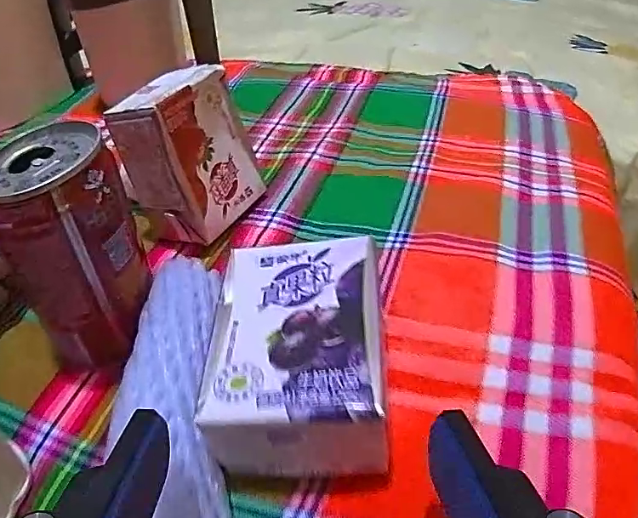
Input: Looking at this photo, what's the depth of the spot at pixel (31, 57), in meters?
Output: ~0.388 meters
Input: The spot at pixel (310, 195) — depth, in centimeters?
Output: ~27.0 centimeters
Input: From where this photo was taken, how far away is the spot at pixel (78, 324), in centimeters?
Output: ~17.3 centimeters
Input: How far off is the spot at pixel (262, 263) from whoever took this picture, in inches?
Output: ~6.9 inches
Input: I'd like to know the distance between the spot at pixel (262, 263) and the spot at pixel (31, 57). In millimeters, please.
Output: ~362 millimeters
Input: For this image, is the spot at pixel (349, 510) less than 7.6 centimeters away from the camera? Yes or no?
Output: no
